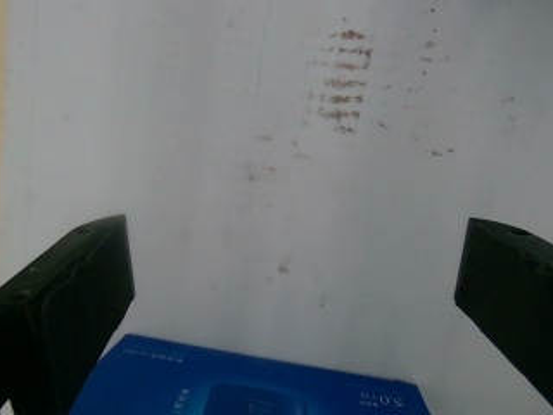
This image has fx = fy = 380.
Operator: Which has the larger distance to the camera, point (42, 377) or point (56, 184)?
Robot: point (56, 184)
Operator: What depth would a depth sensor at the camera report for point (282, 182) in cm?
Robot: 28.7
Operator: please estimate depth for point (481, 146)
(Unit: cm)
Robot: 27.7
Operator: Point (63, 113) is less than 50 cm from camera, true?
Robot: Yes
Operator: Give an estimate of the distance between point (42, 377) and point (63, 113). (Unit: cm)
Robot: 28.2
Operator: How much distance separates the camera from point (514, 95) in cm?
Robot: 27.1
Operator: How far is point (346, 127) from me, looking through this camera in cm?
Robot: 27.9
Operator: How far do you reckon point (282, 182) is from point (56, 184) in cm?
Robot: 18.5
